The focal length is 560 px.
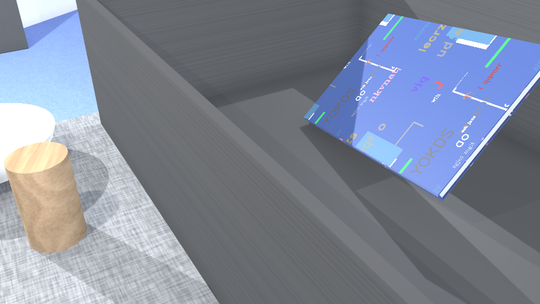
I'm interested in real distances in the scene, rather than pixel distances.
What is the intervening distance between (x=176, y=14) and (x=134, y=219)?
275 mm

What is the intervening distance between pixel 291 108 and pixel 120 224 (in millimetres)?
284

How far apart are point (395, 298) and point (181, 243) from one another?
0.311 m

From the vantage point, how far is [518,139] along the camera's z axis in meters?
0.624

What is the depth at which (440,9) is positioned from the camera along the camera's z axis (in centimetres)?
67.3

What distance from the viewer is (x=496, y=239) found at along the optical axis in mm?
483

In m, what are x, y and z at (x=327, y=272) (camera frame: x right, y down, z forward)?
(0.026, 0.054, 0.251)

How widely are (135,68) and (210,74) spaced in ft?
0.904

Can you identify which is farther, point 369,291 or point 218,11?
point 218,11

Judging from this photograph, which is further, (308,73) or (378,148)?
(308,73)

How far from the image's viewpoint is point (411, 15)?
2.359 ft

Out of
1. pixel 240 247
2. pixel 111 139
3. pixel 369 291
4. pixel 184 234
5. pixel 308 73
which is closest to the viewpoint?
pixel 369 291

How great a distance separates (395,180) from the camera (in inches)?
22.28

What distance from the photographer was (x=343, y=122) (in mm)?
611

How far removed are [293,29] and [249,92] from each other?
0.354 feet

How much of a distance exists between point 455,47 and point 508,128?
0.138 meters

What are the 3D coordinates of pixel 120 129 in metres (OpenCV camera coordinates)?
(-0.160, -0.024, 0.595)

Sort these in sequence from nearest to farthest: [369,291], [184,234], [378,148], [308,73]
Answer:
[369,291], [184,234], [378,148], [308,73]

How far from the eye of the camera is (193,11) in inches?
26.90

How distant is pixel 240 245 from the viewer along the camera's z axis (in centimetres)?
34.7

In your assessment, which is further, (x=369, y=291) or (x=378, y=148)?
(x=378, y=148)

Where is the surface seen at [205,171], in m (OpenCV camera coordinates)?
(-0.043, 0.013, 0.369)

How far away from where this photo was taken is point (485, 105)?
0.489 m
